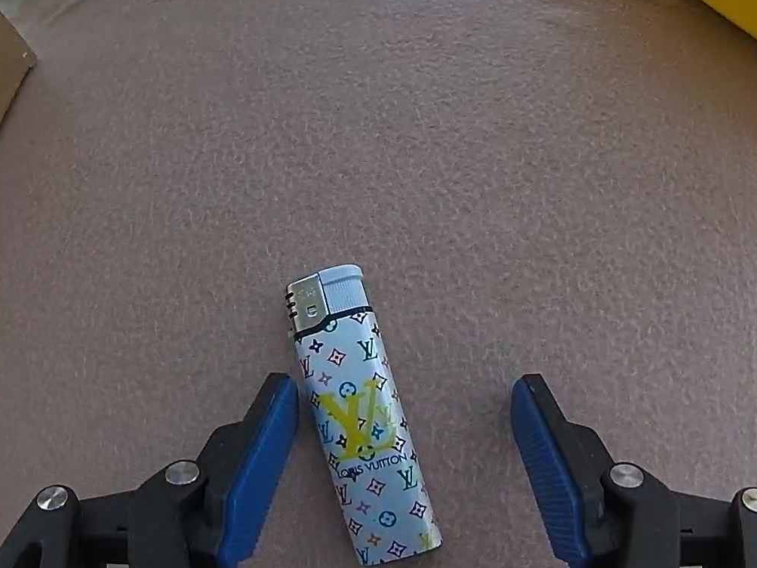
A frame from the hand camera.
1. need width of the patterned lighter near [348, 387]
0.9 in wide.
